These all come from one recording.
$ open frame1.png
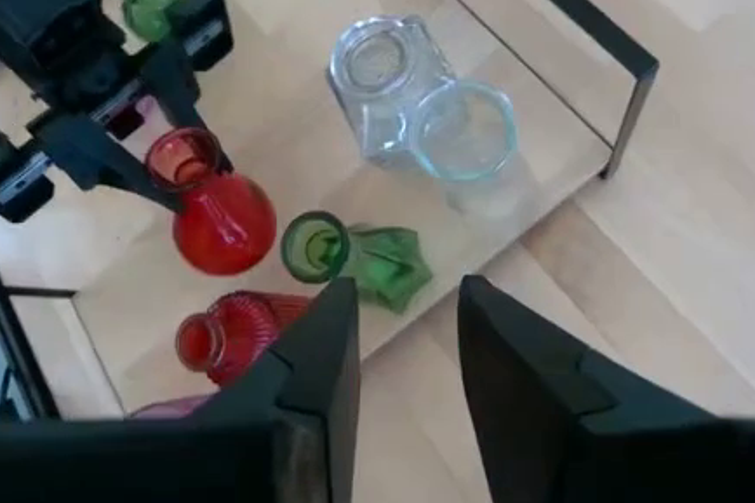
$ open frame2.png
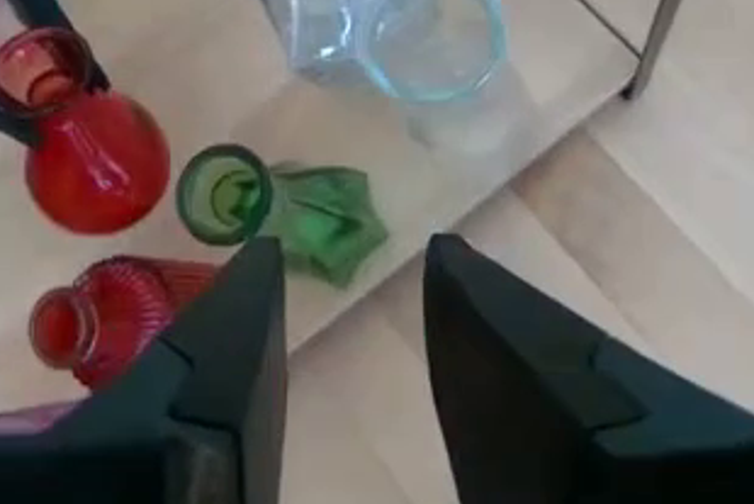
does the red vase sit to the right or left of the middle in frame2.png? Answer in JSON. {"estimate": "left"}
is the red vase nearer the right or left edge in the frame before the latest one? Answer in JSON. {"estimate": "left"}
